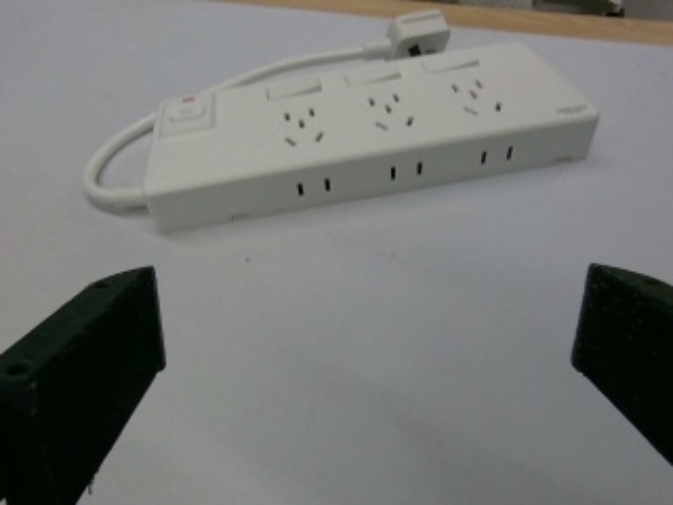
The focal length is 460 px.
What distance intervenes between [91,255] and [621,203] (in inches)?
9.64

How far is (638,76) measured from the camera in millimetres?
276

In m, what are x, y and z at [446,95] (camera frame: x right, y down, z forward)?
(0.056, -0.079, 0.232)

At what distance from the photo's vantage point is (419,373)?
159 millimetres

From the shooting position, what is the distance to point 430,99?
23.1cm

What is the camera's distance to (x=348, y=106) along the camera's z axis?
23.4 cm

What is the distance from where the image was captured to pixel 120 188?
0.23 metres

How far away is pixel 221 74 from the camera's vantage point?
32.9 centimetres

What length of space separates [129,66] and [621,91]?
34.3cm

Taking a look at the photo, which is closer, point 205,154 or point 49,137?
point 205,154

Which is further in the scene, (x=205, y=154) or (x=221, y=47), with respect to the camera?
(x=221, y=47)

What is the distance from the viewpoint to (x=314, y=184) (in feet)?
0.69

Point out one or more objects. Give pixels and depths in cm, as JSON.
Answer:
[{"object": "plug", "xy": [417, 32], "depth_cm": 27.2}]

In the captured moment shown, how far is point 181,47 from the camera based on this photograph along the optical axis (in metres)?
0.37

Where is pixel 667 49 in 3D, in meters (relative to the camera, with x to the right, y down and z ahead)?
(0.212, -0.130, 0.295)

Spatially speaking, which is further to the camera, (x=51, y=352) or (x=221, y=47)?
(x=221, y=47)

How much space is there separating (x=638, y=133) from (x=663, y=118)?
0.068 ft

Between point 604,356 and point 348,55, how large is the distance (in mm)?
243
